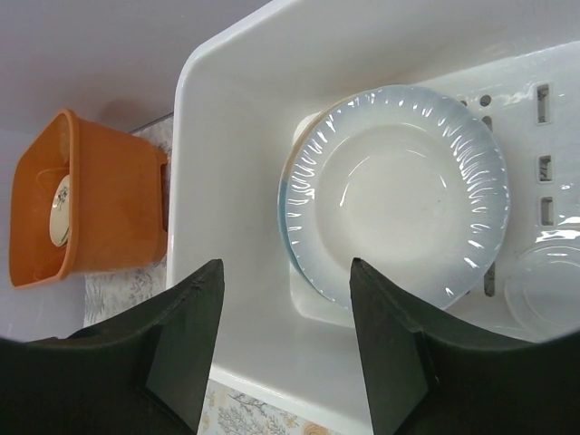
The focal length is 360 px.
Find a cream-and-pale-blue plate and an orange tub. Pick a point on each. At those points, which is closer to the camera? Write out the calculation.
Cream-and-pale-blue plate: pixel (399, 194), depth ~ 30.6 cm
Orange tub: pixel (86, 200), depth ~ 52.3 cm
Compare the depths: 30.6 < 52.3
Answer: cream-and-pale-blue plate
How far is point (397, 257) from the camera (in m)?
0.303
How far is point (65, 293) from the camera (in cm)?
88.4
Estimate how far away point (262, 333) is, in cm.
33.6
